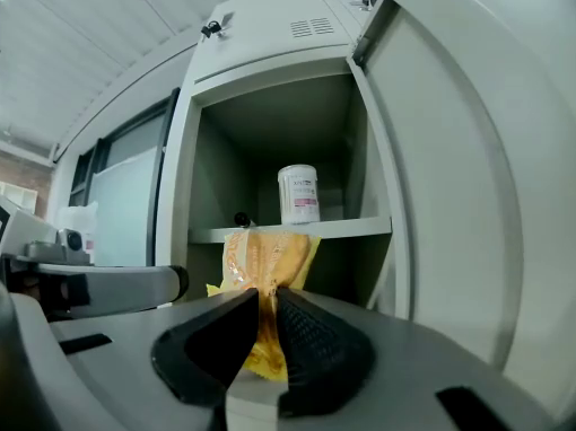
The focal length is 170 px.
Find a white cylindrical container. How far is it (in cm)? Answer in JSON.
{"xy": [296, 179], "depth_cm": 21.6}
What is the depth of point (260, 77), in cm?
21.4
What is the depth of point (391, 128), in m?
0.152
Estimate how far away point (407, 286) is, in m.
0.114
